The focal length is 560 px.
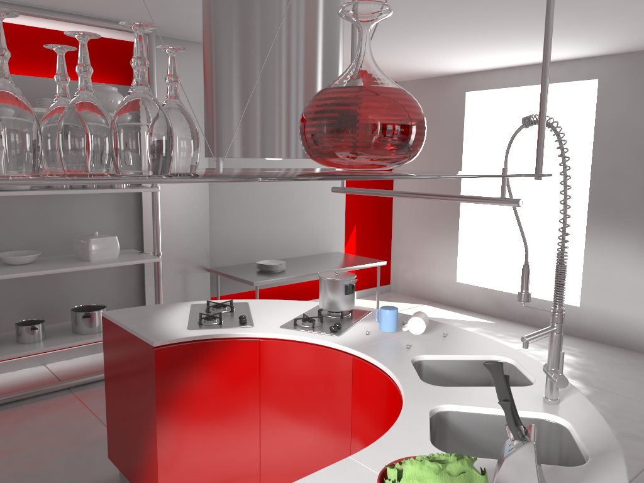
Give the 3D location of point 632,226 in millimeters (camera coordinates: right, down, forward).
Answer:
(2719, -135, 4887)

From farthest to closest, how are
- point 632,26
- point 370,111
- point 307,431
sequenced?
1. point 632,26
2. point 307,431
3. point 370,111

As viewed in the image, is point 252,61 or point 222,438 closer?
point 252,61

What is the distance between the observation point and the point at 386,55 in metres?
5.06

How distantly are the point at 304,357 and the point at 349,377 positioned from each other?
24cm

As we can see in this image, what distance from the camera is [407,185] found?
6.77 meters

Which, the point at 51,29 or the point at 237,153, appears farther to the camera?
the point at 51,29

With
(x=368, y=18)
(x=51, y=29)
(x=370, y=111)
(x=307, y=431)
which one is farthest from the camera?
(x=51, y=29)

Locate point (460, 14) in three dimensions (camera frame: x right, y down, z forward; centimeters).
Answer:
(91, -148, 365)

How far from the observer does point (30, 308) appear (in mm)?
4076

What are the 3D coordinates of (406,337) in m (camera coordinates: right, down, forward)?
(0.37, 0.42, 2.45)

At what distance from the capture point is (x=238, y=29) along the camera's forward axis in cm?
229

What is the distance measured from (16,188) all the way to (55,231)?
724 mm

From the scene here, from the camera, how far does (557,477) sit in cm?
137

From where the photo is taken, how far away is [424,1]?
336 centimetres

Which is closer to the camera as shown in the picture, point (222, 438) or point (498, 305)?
point (222, 438)

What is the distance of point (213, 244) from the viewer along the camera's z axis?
5.01m

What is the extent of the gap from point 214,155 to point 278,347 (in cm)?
89

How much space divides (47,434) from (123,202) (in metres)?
1.83

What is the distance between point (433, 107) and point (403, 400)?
5.11 m

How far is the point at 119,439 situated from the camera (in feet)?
9.05

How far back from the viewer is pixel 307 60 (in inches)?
91.4

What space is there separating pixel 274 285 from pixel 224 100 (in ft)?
10.9
